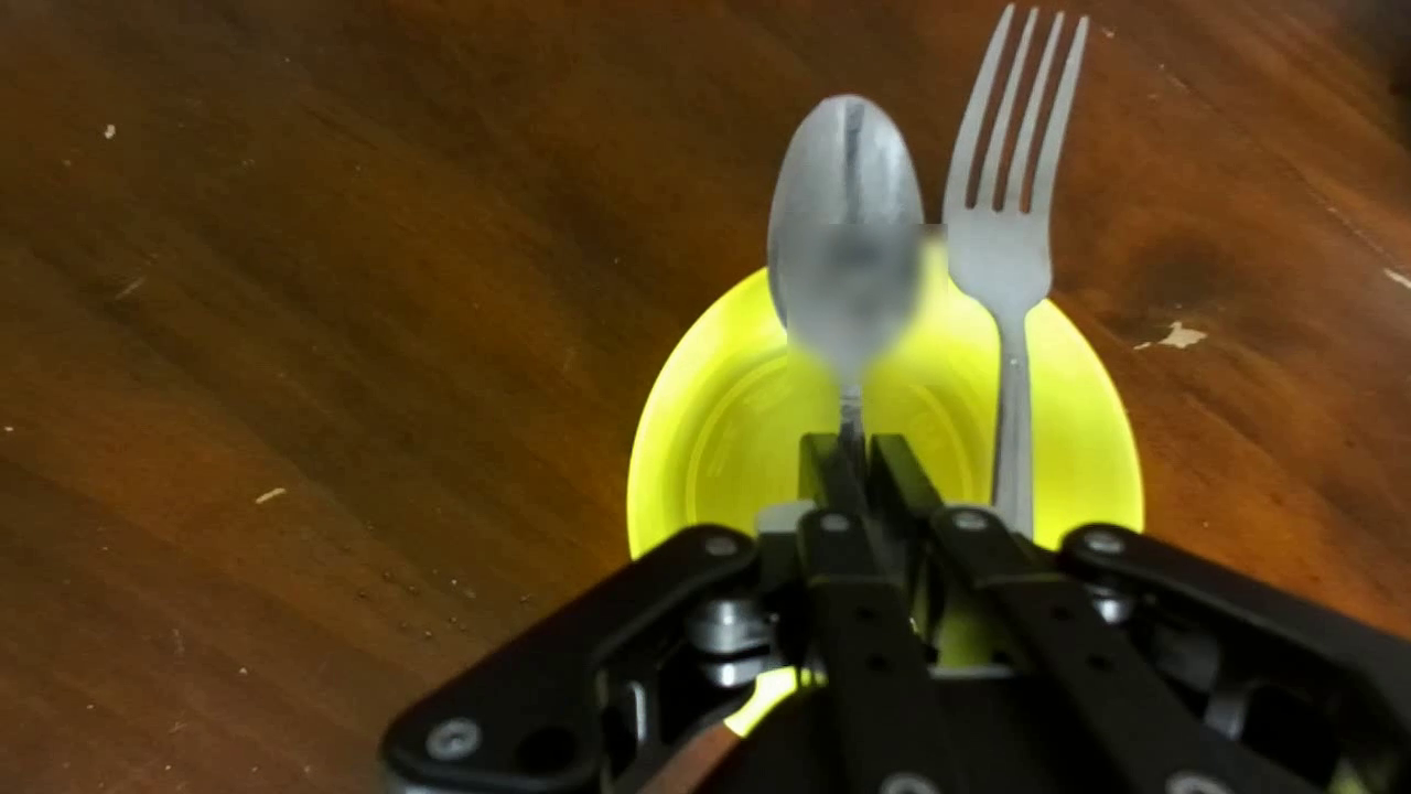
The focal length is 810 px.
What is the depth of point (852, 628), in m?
0.095
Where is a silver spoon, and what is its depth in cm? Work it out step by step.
Pixel: (844, 213)
Opposite edges: (769, 279), (917, 290)
Apparent size = √((917 − 769)² + (290 − 279)²) = 148 px
True size ≈ 3.0 cm
Distance from the camera = focal length × true size / apparent size = 810 × 3.0 / 148 = 16.4 cm
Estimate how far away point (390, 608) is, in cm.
20.3
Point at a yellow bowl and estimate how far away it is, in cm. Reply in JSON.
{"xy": [742, 393], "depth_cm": 22.1}
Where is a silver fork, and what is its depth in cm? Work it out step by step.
Pixel: (997, 238)
Opposite edges: (949, 263), (1051, 274)
Apparent size = √((1051 − 949)² + (274 − 263)²) = 103 px
True size ≈ 2.5 cm
Distance from the camera = focal length × true size / apparent size = 810 × 2.5 / 103 = 19.7 cm
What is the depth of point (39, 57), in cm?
20.1
